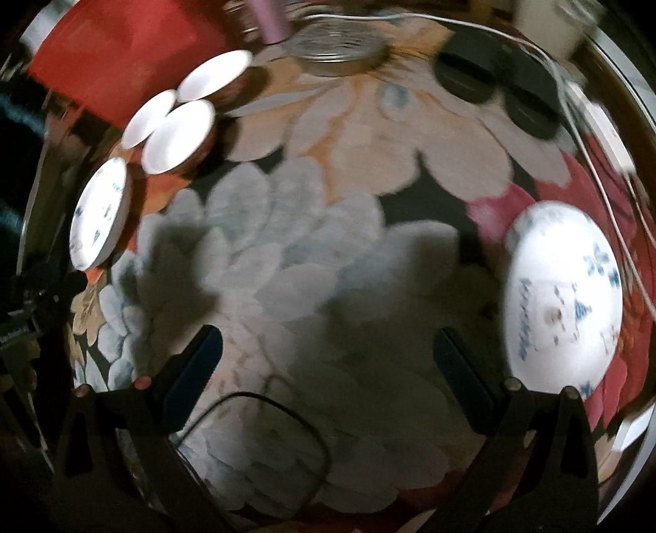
Question: Which of pixel x=195, y=365 and pixel x=295, y=111 is the camera farther from?
Options: pixel x=295, y=111 | pixel x=195, y=365
Answer: pixel x=295, y=111

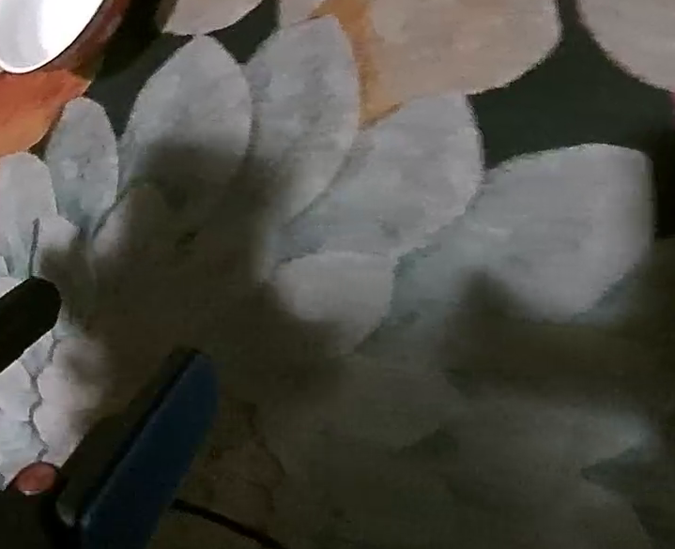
Question: Which of pixel x=66, y=430 and pixel x=541, y=475 is the camera farther from?
Options: pixel x=66, y=430 | pixel x=541, y=475
Answer: pixel x=66, y=430

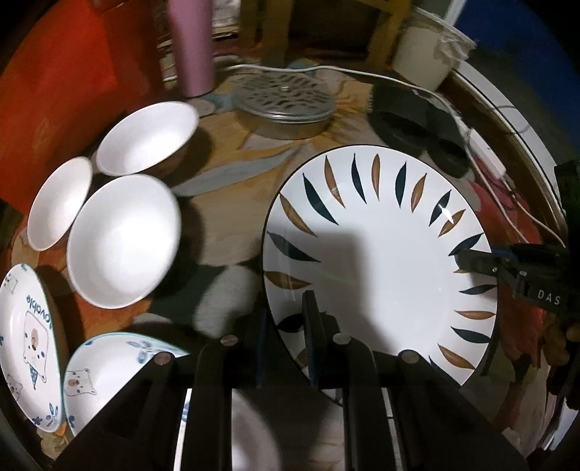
Question: Which of pixel x=296, y=92 and pixel x=282, y=253 is the camera farther from?
Options: pixel x=296, y=92 | pixel x=282, y=253
Answer: pixel x=296, y=92

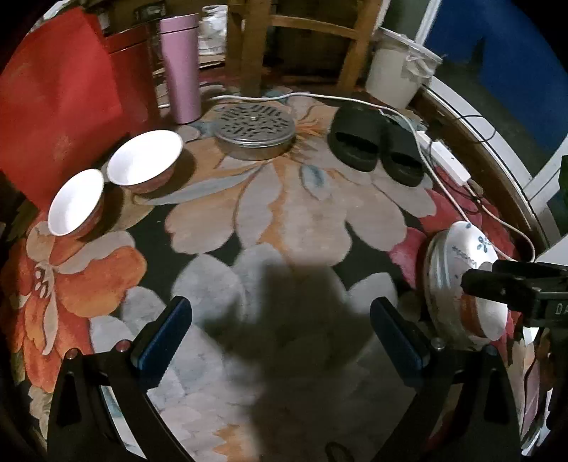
Question: Which of pixel x=389, y=181 and pixel x=296, y=399 is the camera farther from?
Options: pixel x=389, y=181 | pixel x=296, y=399
Answer: pixel x=389, y=181

